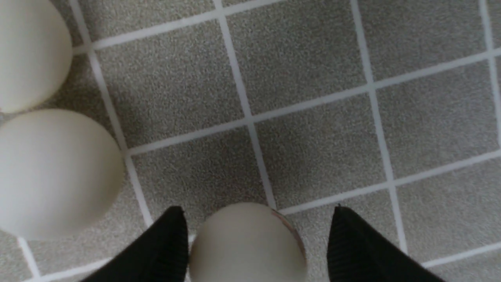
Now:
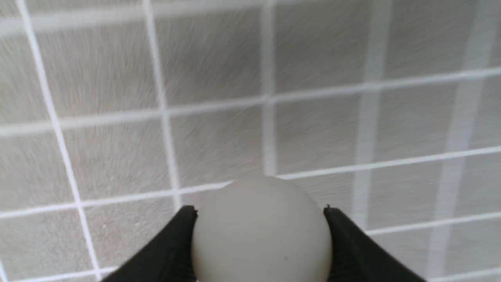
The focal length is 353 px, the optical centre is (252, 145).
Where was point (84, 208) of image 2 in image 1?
out of view
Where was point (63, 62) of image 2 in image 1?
out of view
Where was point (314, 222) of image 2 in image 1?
moved
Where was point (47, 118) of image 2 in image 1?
out of view
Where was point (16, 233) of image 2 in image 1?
out of view
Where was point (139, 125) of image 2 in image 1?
out of view
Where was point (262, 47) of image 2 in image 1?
out of view
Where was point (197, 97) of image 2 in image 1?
out of view
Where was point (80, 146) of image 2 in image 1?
out of view
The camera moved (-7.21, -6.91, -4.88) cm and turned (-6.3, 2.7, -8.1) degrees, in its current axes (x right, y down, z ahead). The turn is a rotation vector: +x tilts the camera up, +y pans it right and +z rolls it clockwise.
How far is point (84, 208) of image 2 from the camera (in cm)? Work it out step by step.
In image 1: out of view, so can't triangulate
Depth ≈ 16.3 cm
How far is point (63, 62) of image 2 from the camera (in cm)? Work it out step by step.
In image 1: out of view, so can't triangulate
Depth ≈ 13.6 cm
